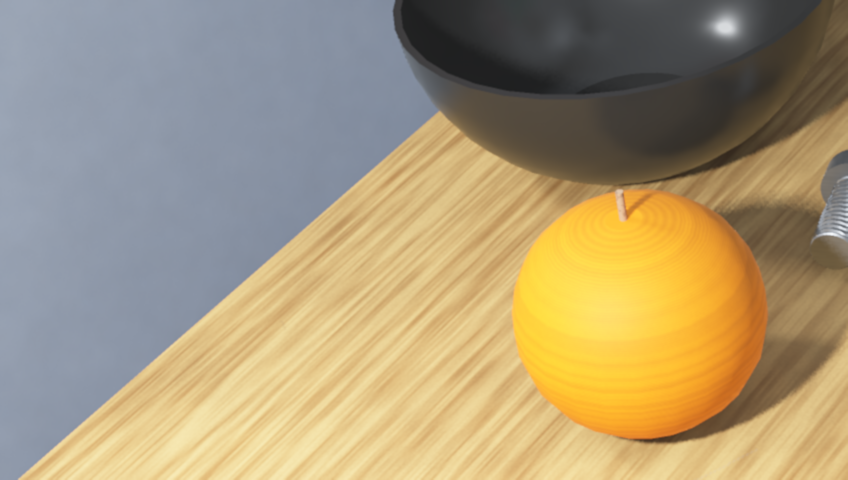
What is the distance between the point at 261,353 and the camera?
2.571 ft

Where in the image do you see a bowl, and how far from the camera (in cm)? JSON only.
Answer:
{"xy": [609, 62], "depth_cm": 88.7}

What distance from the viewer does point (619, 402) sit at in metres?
0.67

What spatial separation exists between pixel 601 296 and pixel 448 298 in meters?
0.13

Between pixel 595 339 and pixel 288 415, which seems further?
pixel 288 415

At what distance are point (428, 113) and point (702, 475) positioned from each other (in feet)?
2.61

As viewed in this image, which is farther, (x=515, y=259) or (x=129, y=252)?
(x=129, y=252)

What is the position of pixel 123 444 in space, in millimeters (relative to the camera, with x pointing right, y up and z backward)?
(-102, -69, -756)

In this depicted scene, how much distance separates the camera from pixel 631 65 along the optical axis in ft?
2.90

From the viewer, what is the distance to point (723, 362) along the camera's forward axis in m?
0.67

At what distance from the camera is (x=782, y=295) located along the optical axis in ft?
2.48

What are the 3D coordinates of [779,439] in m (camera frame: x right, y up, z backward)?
(0.111, -0.062, -0.697)

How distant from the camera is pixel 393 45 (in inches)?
55.95

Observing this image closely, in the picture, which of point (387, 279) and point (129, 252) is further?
point (129, 252)

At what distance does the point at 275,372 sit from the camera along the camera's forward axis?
0.77 meters

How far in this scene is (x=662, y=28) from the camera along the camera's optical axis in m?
0.89

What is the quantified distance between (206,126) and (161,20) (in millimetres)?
78
